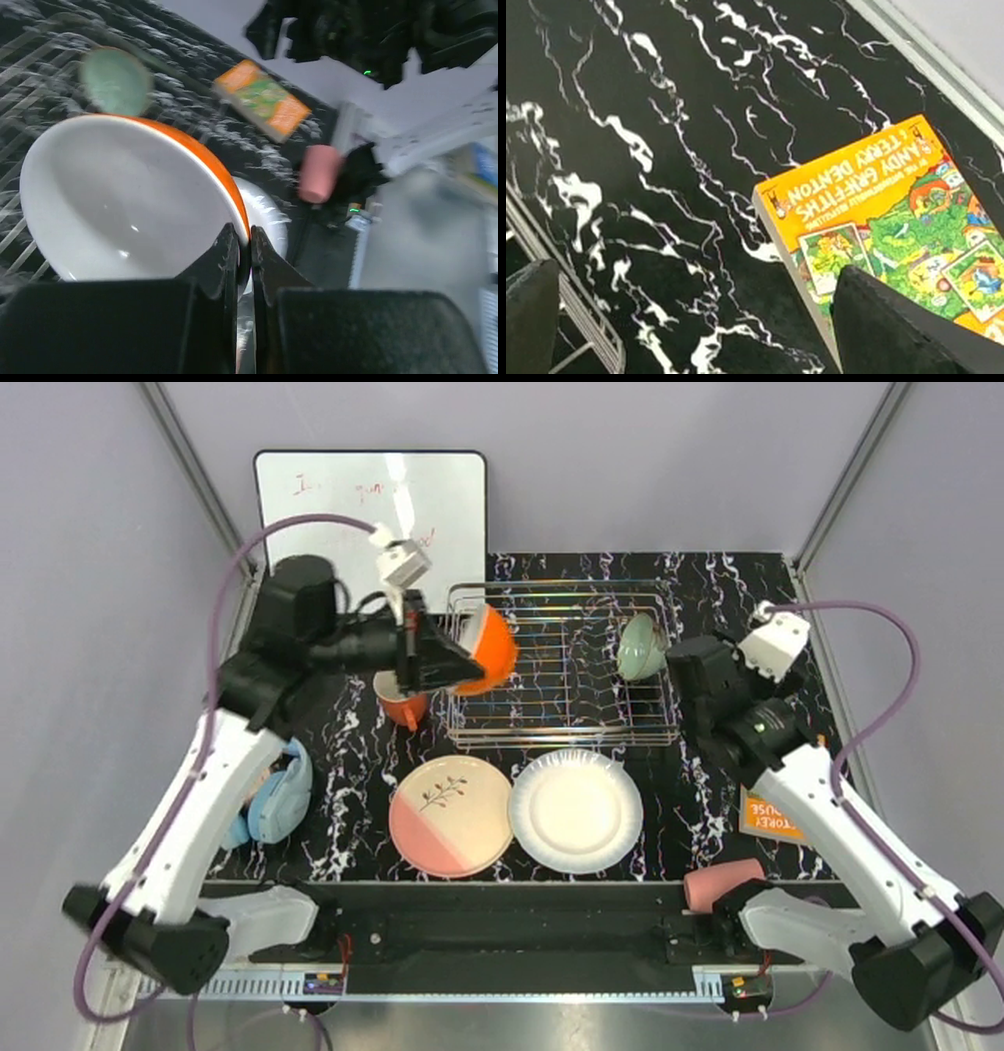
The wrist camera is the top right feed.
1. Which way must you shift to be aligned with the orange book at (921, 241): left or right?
right
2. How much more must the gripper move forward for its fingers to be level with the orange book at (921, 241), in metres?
about 0.144 m
